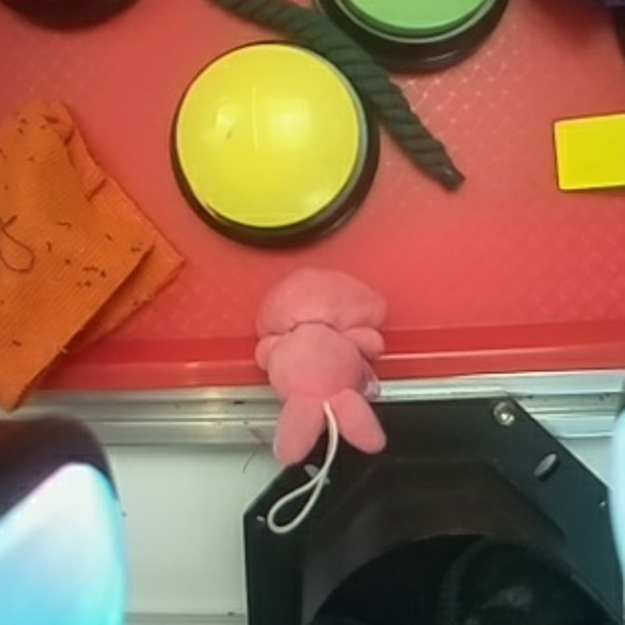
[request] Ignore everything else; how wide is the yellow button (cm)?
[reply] 8.0 cm
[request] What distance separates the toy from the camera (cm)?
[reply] 24.1 cm
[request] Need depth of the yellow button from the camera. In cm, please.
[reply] 25.7 cm
